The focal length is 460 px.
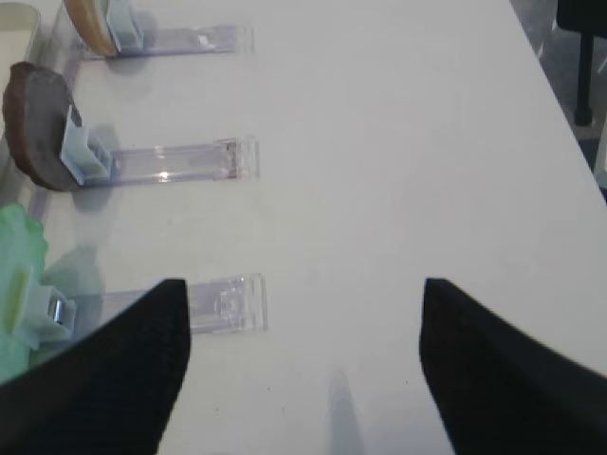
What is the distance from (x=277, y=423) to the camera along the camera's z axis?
283mm

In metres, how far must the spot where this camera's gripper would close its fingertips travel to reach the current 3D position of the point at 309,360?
0.193

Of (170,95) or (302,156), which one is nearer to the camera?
(302,156)

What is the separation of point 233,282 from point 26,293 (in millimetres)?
126

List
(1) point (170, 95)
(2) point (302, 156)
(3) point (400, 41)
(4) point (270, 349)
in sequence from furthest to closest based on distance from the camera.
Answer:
(3) point (400, 41) → (1) point (170, 95) → (2) point (302, 156) → (4) point (270, 349)

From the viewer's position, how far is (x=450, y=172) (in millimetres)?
382

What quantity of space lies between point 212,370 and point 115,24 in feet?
1.037

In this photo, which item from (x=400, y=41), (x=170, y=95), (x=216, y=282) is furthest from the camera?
(x=400, y=41)

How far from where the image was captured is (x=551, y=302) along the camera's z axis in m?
0.325

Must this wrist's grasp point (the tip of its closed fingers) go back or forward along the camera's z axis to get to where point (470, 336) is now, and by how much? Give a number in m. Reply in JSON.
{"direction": "back", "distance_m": 0.032}

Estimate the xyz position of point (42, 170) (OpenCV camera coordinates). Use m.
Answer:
(-0.177, -0.029, 0.313)

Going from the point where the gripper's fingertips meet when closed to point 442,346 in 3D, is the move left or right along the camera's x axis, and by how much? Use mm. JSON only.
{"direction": "right", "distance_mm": 31}

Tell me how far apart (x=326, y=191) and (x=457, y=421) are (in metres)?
0.280

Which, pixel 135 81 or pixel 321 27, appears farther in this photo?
pixel 321 27

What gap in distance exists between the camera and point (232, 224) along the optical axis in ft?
1.164

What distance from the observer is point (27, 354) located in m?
0.285

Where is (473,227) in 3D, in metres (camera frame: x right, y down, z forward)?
(0.128, 0.011, 0.355)

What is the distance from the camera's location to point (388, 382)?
29.6 cm

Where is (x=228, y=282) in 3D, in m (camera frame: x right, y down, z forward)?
(-0.056, 0.049, 0.331)

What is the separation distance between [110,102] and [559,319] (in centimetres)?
40.1

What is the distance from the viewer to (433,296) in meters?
0.110

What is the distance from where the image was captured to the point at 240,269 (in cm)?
33.6

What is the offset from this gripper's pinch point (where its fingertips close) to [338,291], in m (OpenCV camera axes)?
(0.023, 0.030, 0.205)

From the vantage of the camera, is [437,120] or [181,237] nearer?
[181,237]

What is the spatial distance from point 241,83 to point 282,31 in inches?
3.20

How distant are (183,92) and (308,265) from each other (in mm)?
207

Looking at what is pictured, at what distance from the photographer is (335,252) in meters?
0.343
